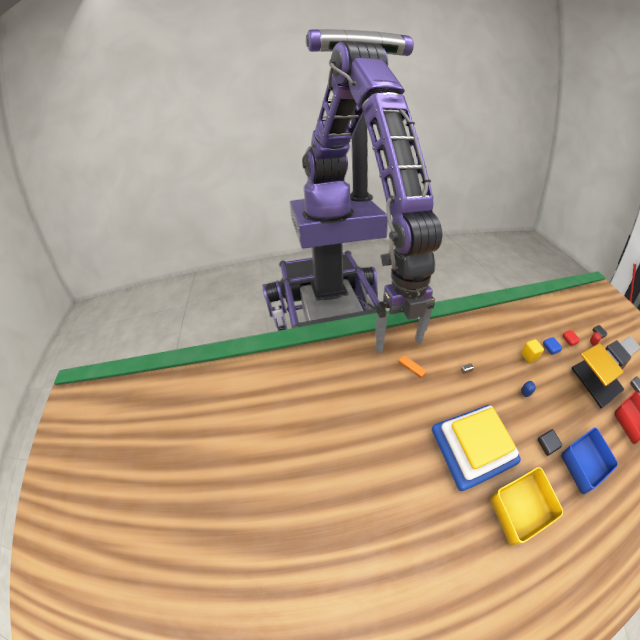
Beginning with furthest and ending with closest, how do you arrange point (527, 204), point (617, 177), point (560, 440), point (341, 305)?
point (527, 204) → point (617, 177) → point (341, 305) → point (560, 440)

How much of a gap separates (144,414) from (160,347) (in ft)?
4.50

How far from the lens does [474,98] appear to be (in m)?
1.77

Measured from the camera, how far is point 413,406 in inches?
19.84

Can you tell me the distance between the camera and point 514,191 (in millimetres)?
2437

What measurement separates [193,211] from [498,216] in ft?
9.74

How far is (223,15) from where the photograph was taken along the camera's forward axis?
3.675 ft

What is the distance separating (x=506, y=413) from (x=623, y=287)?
204.3cm

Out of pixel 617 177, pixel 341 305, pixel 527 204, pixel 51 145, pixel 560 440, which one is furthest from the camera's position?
pixel 527 204

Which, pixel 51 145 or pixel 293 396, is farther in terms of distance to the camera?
pixel 51 145

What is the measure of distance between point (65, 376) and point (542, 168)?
4.01m

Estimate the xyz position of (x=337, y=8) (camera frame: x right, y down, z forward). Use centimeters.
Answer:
(12.2, -216.6, 121.2)

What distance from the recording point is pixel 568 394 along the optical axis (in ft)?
1.53

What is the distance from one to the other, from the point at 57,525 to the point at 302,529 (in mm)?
489

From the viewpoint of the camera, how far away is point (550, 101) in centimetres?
175.2

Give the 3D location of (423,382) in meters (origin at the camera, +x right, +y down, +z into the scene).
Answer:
(0.202, 0.122, 0.542)

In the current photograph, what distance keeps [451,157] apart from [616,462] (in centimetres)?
256.9

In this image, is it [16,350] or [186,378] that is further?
[16,350]

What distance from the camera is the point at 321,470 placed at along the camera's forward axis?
42.7 centimetres

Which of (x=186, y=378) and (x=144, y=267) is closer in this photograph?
(x=186, y=378)

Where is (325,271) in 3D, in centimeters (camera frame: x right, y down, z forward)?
(1.9, -16.6, 99.6)

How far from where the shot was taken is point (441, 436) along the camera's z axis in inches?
17.03

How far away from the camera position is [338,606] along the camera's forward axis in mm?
261
